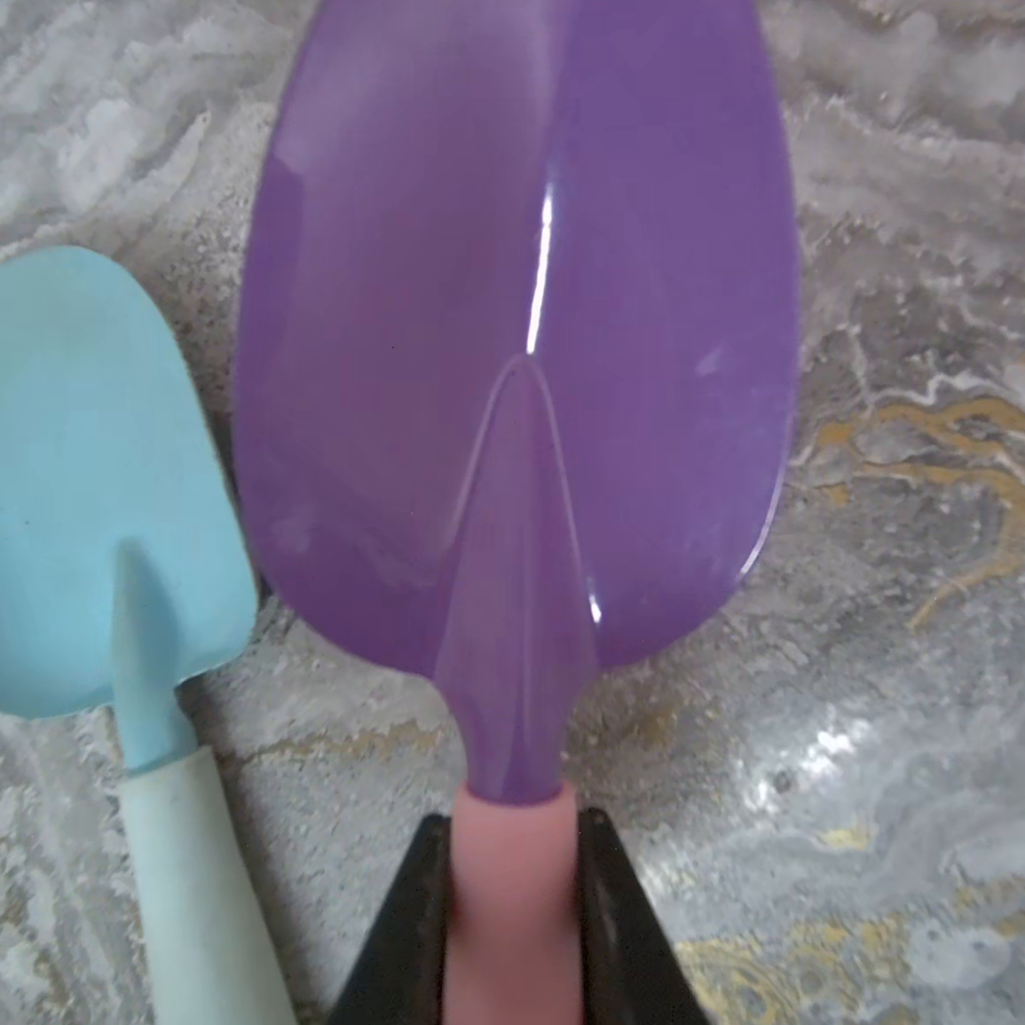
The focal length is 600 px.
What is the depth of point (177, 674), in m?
0.125
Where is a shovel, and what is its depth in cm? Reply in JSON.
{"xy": [51, 469], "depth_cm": 12.9}
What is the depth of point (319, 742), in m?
0.129
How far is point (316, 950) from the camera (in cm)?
13.1
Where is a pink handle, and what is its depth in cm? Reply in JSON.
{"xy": [513, 935], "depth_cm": 7.3}
